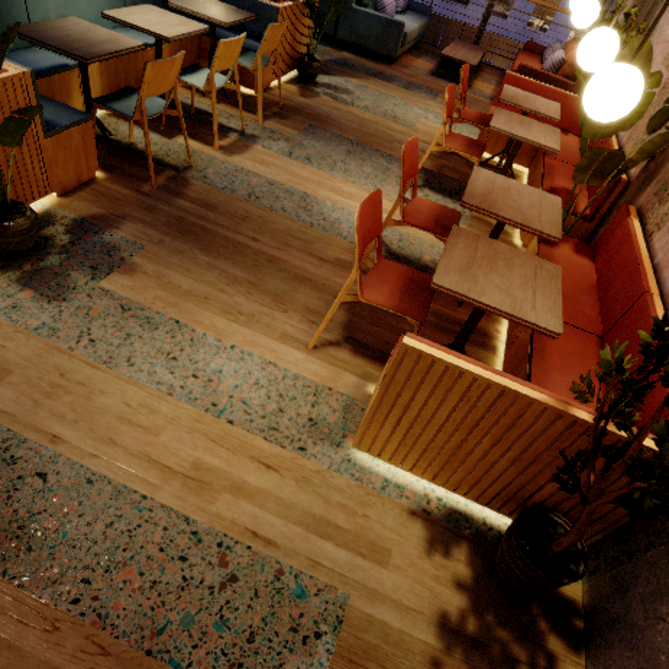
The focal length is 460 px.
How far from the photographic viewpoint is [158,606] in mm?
1644

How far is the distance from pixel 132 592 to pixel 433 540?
1.30 meters

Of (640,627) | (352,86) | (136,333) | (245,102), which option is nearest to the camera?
(640,627)

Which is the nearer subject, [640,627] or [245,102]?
[640,627]

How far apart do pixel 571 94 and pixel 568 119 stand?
0.84 ft

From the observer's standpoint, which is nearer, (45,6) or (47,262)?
(47,262)

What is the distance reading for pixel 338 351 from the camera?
9.37 feet

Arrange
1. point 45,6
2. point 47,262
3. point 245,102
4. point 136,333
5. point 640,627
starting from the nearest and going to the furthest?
point 640,627 → point 136,333 → point 47,262 → point 45,6 → point 245,102

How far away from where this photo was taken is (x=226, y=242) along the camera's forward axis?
11.1 ft

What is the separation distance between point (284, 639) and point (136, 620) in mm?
548

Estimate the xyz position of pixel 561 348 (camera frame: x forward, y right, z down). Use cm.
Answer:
(266, 127, 9)

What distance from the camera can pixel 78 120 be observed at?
3258 mm

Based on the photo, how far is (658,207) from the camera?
319 cm

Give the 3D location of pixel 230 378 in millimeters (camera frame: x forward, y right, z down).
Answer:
(2502, -569, 249)

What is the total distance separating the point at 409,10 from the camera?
911 centimetres

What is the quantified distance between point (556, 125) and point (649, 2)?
6.09 feet

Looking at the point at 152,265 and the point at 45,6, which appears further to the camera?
the point at 45,6

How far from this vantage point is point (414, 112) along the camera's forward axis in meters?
6.51

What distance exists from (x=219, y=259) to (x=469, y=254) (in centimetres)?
168

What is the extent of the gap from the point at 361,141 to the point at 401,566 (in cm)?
462

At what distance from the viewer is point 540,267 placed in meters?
2.58

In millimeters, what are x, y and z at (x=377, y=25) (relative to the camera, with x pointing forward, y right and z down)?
(7657, 649, -4798)

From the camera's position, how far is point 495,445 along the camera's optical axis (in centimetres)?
198
